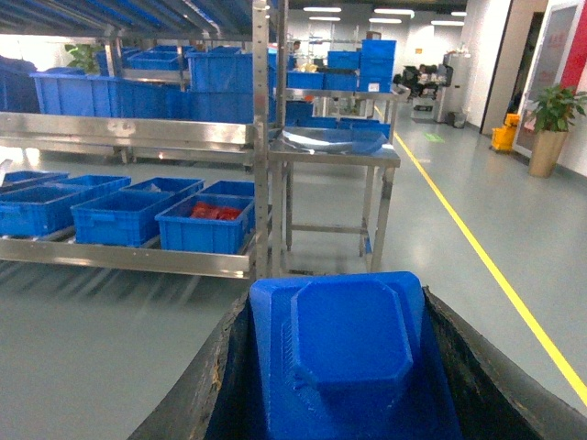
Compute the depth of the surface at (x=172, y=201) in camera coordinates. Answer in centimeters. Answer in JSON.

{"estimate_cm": 195.4}

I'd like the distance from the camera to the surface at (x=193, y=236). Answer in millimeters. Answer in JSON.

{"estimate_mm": 1557}

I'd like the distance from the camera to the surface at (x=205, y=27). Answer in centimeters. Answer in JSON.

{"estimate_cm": 199.2}

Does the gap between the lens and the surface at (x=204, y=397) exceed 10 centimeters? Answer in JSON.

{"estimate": false}

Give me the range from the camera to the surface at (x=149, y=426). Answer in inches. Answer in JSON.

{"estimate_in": 2.3}

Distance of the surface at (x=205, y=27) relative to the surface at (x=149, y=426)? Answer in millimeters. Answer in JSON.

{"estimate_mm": 2287}

